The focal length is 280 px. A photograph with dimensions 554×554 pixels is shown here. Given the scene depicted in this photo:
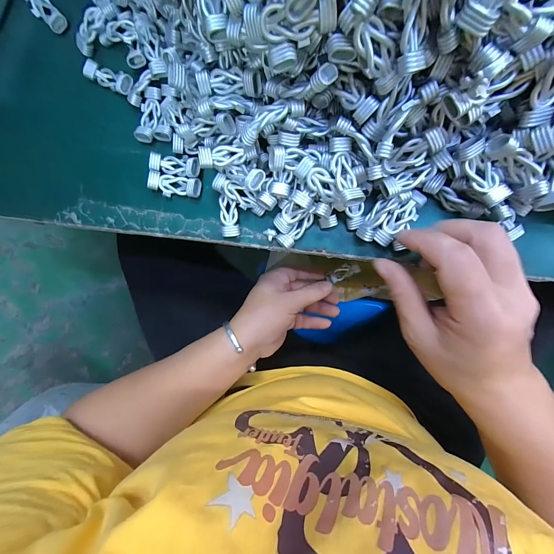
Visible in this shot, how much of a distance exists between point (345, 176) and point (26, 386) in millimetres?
1617

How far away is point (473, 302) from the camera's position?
0.483 ft

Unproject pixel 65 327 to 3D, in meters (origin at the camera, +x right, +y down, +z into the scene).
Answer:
(-0.870, 0.206, 1.143)

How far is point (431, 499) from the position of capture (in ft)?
0.486

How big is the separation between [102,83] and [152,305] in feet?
0.967

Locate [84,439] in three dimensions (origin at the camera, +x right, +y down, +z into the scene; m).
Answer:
(-0.148, 0.125, 0.214)

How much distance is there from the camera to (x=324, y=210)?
0.659 ft

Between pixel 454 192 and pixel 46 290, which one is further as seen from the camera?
pixel 46 290

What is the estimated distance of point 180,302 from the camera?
484 mm

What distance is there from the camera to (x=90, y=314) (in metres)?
1.120

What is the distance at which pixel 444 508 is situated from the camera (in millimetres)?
144

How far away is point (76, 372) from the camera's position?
120.9 cm

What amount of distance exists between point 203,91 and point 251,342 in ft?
0.677

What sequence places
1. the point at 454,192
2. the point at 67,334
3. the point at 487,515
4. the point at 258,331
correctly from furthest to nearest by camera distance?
the point at 67,334, the point at 258,331, the point at 454,192, the point at 487,515

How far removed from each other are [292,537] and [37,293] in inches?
57.88

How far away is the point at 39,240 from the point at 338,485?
139.2 centimetres

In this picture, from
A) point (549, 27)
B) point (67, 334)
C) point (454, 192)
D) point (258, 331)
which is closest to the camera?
point (549, 27)

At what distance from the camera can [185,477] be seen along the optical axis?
137mm

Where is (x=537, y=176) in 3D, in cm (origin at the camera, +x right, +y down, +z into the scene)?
(15.9, -6.1, 17.0)

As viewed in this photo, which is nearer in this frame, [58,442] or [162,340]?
[58,442]

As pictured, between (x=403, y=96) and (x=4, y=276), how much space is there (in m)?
1.583

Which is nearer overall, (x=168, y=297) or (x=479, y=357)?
(x=479, y=357)

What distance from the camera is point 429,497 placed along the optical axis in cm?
14.9
